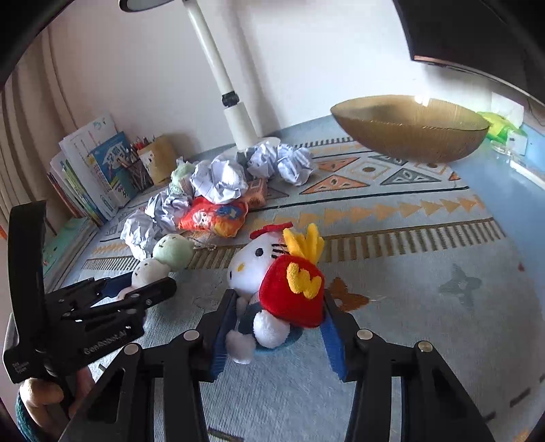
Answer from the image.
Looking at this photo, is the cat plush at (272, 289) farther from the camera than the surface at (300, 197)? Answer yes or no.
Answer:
no
